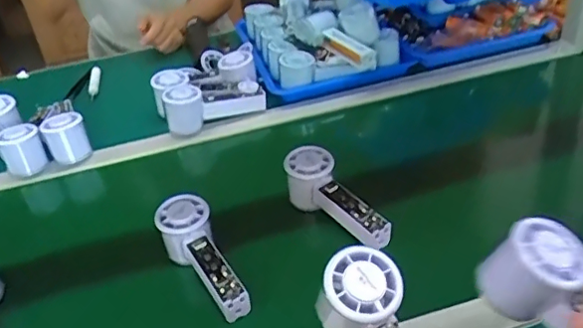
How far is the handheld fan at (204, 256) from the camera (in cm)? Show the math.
Edge pixels: (174, 195), (232, 322)
Real span ≈ 14.4 cm
Apparent span = sqrt((232 - 174)^2 + (322 - 195)^2) = 140 px
Focal length ≈ 560 px
Distance from the camera = focal length * real span / apparent span = 560 * 14.4 / 140 = 57.6 cm
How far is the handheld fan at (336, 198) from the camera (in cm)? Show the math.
Edge pixels: (293, 149), (379, 249)
Real span ≈ 14.7 cm
Apparent span = sqrt((379 - 293)^2 + (249 - 149)^2) = 132 px
Distance from the camera = focal length * real span / apparent span = 560 * 14.7 / 132 = 62.4 cm
